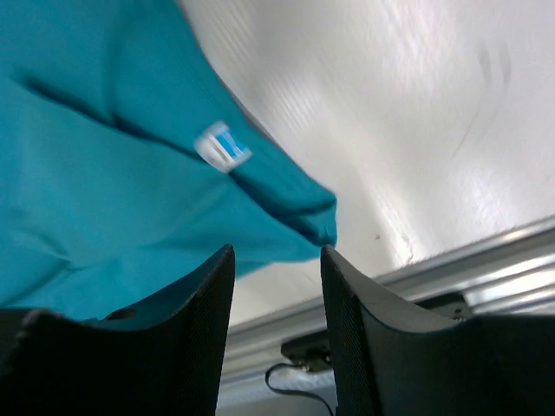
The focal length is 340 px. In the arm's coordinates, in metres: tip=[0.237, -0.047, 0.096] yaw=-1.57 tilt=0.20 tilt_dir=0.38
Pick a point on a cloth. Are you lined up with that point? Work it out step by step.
Cloth: pixel (114, 207)
Going straight down, the gripper lands at: (289, 150)
Gap right in the picture: about -0.129 m
Gap up in the picture: about -0.049 m
Picture right, in the arm's axes = (cos(yaw), sin(yaw)) = (cos(-1.57), sin(-1.57)) = (0.001, -1.000)
Picture up, in the arm's axes = (-sin(yaw), cos(yaw)) = (1.000, 0.001)
Move = gap right * picture right + gap up * picture up = -0.129 * (0.001, -1.000) + (-0.049) * (1.000, 0.001) = (-0.049, 0.129) m
Goal = tip + move = (0.237, -0.047) + (-0.049, 0.129) = (0.188, 0.082) m
Length of the move = sqrt((-0.049)^2 + 0.129^2) = 0.138 m
Lined up (within 0.02 m)? 0.138 >= 0.02, so no
